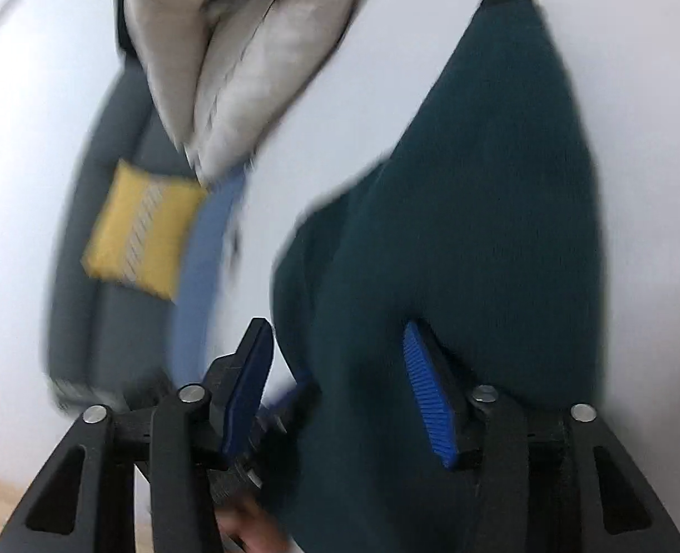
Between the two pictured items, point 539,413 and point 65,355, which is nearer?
point 539,413

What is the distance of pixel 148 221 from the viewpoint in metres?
1.163

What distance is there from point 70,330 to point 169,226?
0.680 m

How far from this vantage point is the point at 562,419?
67 millimetres

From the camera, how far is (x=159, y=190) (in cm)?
118.6

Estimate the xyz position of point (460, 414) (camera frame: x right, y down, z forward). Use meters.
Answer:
(0.030, 0.035, 0.077)

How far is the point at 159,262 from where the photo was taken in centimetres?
116.8

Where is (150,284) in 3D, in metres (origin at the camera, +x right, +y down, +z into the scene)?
(-0.725, 0.046, 1.161)

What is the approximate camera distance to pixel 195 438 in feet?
0.223

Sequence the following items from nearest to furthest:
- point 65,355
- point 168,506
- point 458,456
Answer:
point 168,506 < point 458,456 < point 65,355

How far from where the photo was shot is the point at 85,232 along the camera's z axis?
46.67 inches

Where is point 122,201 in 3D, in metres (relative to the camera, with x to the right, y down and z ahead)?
(-0.879, -0.281, 1.143)

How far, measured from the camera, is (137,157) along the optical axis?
1.287m

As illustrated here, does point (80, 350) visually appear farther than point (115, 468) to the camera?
Yes

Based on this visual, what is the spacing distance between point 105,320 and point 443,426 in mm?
1513

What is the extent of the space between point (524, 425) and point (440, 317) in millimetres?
55

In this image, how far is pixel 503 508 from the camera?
0.156ft

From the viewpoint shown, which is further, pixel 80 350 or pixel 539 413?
pixel 80 350

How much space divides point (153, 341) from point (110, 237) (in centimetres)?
45.7

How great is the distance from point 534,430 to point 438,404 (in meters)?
0.028

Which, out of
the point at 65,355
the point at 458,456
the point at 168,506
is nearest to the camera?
the point at 168,506

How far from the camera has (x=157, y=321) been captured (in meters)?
1.259

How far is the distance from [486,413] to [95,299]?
61.21 inches
